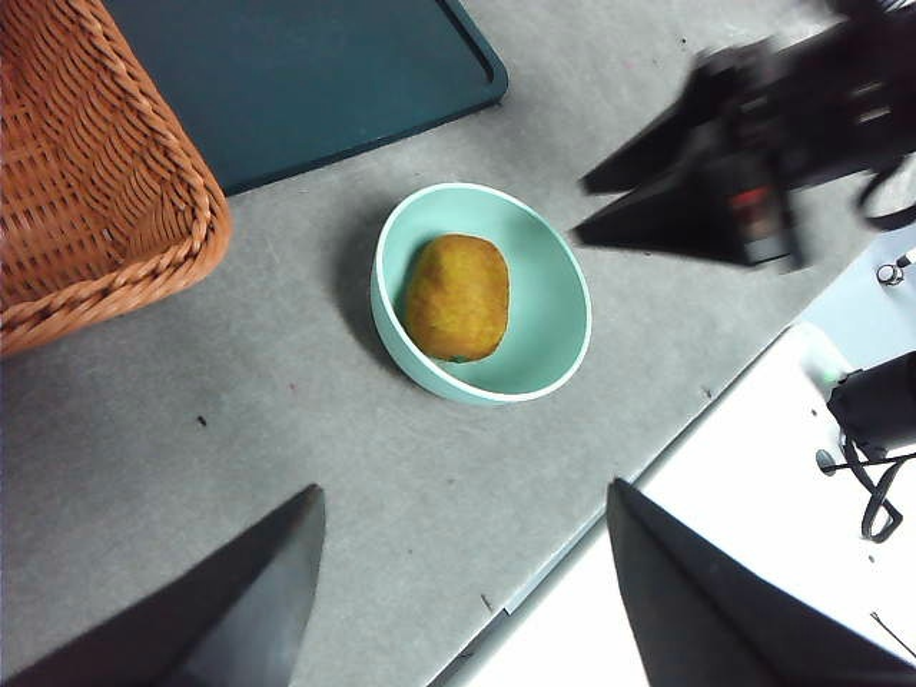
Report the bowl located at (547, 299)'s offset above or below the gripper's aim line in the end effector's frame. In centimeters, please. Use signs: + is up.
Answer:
-3.5
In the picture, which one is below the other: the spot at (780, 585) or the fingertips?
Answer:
the spot at (780, 585)
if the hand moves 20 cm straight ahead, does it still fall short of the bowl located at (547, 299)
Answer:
yep
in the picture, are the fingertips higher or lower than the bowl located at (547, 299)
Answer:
lower
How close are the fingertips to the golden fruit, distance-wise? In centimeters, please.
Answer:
21.1
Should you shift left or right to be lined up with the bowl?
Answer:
right
